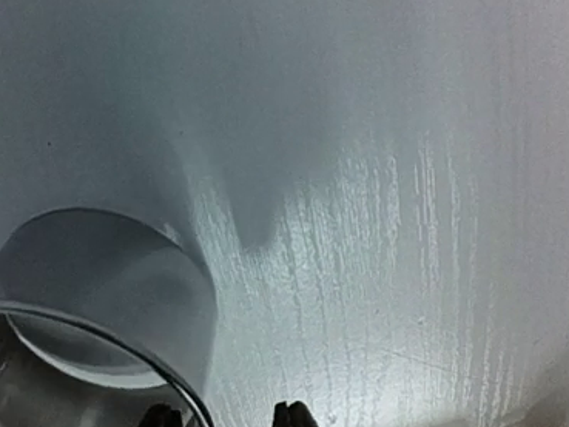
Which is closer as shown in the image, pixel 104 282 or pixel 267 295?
pixel 104 282

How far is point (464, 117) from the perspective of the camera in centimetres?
10.6

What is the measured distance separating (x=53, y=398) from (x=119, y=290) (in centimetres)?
4.9

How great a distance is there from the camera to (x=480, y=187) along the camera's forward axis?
116mm

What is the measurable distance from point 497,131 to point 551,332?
74mm

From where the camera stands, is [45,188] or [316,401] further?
[316,401]

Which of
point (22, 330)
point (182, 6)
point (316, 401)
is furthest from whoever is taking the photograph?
point (316, 401)

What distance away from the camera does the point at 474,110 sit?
105mm

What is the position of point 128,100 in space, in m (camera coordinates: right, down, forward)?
(-0.030, -0.021, 0.097)

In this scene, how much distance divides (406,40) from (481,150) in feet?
0.102

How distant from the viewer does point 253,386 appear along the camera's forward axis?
143 millimetres

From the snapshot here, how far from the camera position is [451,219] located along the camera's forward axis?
0.119 meters

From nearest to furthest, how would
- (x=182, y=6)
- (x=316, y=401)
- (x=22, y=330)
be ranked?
(x=182, y=6) < (x=22, y=330) < (x=316, y=401)

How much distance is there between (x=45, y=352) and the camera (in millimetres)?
124

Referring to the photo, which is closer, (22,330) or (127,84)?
(127,84)

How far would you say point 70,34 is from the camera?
89 millimetres

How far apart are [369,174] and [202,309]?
4.7 centimetres

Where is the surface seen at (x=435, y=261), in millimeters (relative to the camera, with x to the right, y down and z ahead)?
(36, 12, 125)

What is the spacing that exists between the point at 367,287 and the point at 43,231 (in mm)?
75

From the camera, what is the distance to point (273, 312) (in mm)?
129

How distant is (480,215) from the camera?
0.120 metres

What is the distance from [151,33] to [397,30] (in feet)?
0.151

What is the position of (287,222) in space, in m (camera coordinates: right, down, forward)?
(0.001, 0.002, 0.115)
